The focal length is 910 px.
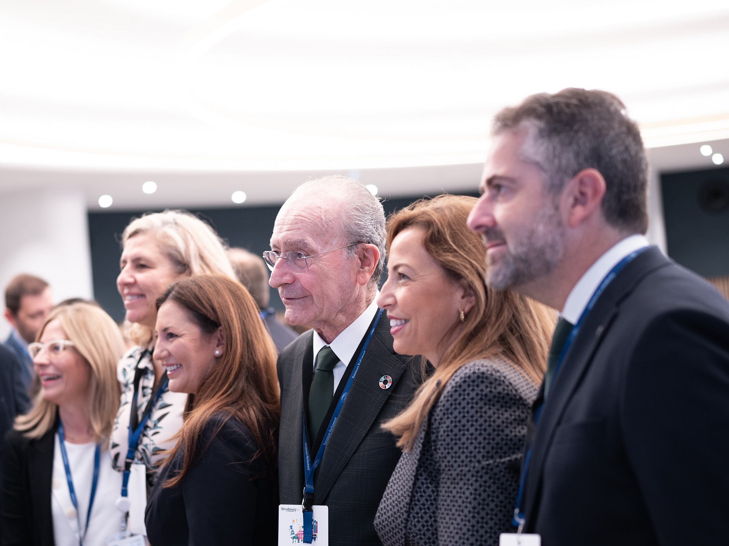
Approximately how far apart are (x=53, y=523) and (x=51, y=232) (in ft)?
26.1

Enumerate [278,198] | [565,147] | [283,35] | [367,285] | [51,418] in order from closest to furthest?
1. [565,147]
2. [367,285]
3. [51,418]
4. [283,35]
5. [278,198]

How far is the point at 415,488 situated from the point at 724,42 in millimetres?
8175

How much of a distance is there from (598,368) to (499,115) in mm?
418

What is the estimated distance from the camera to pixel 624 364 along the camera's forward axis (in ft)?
4.04

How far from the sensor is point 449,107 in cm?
956

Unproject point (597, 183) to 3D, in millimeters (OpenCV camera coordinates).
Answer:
(336, -127, 1369)

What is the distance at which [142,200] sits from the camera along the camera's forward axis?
37.1ft

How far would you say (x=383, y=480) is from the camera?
5.96 feet

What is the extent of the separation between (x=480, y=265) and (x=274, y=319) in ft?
6.92

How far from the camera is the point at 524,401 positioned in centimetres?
157

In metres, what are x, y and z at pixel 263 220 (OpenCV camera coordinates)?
(-1.41, -0.73, 12.73)

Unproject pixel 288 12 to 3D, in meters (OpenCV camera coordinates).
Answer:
(-0.60, -2.00, 7.13)

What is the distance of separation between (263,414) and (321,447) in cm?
30

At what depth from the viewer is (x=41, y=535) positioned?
2.50 meters

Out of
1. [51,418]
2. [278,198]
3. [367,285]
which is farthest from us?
[278,198]

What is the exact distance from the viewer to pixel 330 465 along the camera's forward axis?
1865mm

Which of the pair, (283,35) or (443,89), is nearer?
(283,35)

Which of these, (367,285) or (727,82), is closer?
(367,285)

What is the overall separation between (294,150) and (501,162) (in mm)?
8424

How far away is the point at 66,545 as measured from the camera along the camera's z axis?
8.25ft

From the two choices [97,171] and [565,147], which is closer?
[565,147]

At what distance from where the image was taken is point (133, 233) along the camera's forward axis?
280 cm
